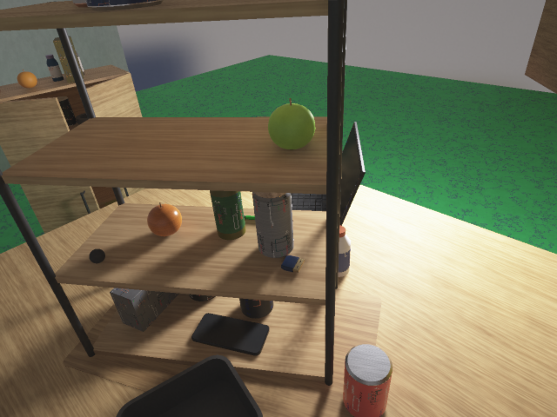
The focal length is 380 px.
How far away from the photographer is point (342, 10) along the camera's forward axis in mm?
354

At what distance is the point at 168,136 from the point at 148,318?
402mm

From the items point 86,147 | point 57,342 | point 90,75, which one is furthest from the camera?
point 90,75

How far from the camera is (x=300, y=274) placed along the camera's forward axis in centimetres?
62.3

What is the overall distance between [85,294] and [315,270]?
0.614 metres

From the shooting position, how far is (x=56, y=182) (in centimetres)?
53.4

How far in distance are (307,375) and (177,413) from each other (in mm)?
238

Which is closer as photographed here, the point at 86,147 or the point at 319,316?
the point at 86,147

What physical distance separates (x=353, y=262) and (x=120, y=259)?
0.551 m

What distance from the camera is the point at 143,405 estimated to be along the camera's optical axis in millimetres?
620

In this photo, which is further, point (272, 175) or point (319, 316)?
point (319, 316)

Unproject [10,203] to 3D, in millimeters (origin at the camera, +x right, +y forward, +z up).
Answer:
(-401, 565, 7)

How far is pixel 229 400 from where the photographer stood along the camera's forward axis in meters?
0.669

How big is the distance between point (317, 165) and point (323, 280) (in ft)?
0.661

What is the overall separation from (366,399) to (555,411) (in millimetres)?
324

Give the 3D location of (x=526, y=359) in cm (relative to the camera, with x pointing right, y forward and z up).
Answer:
(46.4, 70.5, -28.2)

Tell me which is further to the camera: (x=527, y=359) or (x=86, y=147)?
(x=527, y=359)

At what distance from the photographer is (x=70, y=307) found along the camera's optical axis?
2.278 ft

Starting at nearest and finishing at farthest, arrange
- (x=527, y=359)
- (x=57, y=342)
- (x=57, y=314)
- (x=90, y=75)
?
(x=527, y=359)
(x=57, y=342)
(x=57, y=314)
(x=90, y=75)

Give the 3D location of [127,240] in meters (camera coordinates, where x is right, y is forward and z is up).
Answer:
(-0.294, 0.734, -0.062)

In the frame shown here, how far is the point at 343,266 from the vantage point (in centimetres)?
89.9

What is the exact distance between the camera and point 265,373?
2.330 ft

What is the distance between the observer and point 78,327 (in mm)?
722
